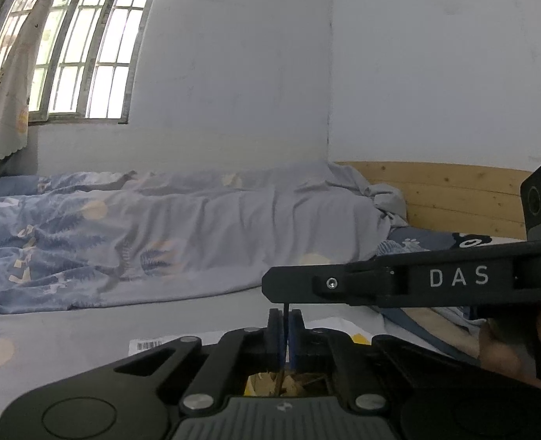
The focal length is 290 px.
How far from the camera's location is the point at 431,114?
112.3 centimetres

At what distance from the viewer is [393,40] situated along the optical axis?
1.26 meters

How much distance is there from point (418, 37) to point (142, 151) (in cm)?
145.0

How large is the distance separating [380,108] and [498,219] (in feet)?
2.70

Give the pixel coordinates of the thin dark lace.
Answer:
[286, 311]

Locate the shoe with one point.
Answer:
(287, 382)

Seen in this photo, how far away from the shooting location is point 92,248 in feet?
2.12

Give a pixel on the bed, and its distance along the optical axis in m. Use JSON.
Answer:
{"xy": [72, 335], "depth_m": 0.349}

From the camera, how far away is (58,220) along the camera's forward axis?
2.196ft

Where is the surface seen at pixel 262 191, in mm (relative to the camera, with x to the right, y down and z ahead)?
(-31, -104, 1089)

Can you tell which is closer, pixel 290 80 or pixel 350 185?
pixel 350 185

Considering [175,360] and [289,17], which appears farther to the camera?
[289,17]

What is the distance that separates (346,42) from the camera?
5.083ft

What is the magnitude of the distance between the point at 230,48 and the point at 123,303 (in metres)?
1.37

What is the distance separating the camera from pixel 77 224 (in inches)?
26.86

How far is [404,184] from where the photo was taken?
1.22 metres

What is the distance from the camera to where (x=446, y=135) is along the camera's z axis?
1.06m

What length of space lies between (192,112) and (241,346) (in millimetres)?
1391

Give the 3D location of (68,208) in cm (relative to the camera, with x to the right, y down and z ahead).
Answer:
(-59.0, -4.7, 70.6)

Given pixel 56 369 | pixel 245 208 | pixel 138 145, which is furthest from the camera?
pixel 138 145
